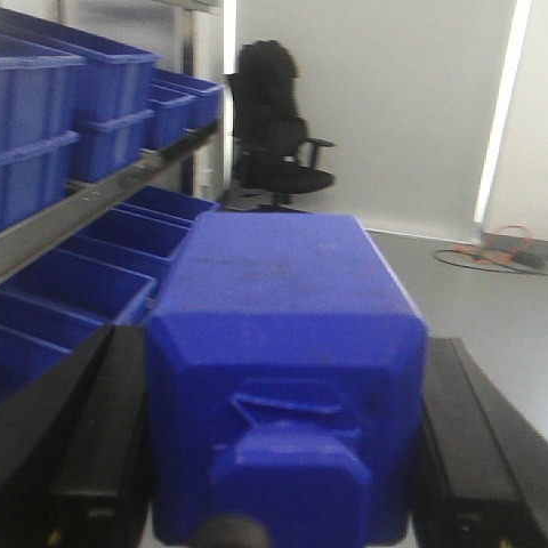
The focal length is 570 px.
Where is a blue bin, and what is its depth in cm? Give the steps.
Position in the image: (285, 337)
Edge pixels: (148, 378), (420, 383)
Apparent size = √((420 − 148)² + (383 − 378)²) = 272 px
Actual size ≈ 4.0 cm
Depth = focal length × actual size / apparent size = 570 × 4.0 / 272 = 8.4 cm
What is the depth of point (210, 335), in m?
0.081
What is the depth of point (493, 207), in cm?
446.0
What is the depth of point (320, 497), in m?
0.078
